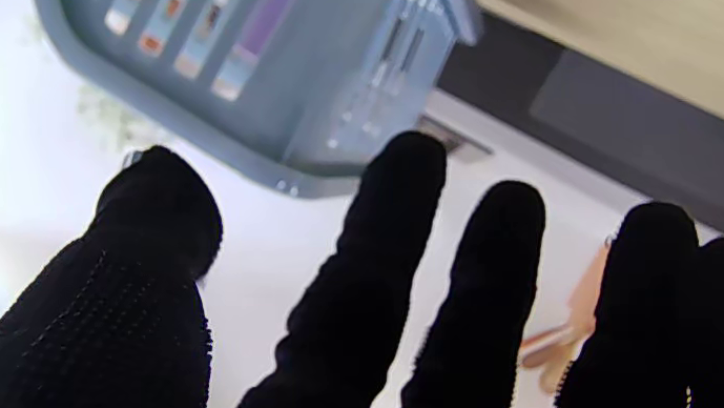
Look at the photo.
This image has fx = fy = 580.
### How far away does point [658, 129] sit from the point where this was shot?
54.0 cm

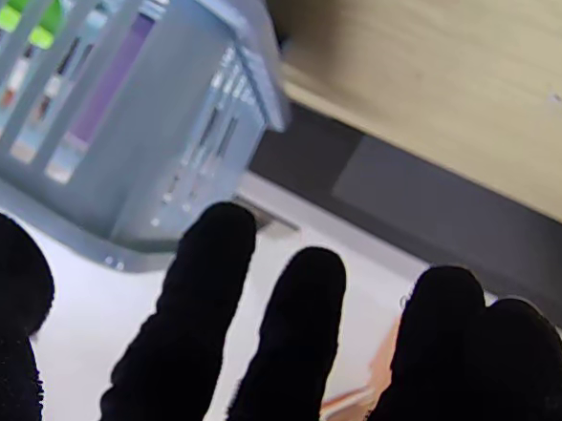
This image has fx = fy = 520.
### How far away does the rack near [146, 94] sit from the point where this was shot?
24.3 cm

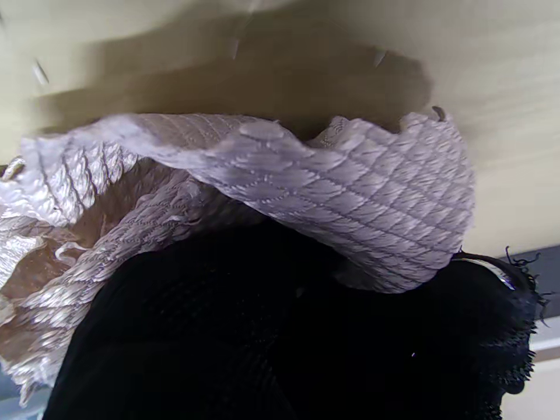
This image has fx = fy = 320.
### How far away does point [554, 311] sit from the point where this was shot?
42.9 cm

